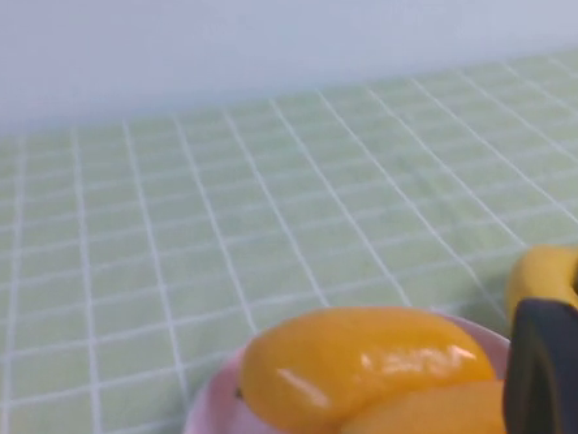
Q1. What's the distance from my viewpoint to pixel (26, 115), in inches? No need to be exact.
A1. 29 inches

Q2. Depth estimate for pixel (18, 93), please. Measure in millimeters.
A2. 722 millimeters

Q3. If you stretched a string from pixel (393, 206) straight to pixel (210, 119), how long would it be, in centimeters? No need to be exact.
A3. 24 centimeters

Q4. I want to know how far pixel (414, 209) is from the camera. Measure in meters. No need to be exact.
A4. 0.58 meters

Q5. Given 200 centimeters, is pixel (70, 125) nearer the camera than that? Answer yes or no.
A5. yes

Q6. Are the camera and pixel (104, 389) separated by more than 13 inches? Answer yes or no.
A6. yes

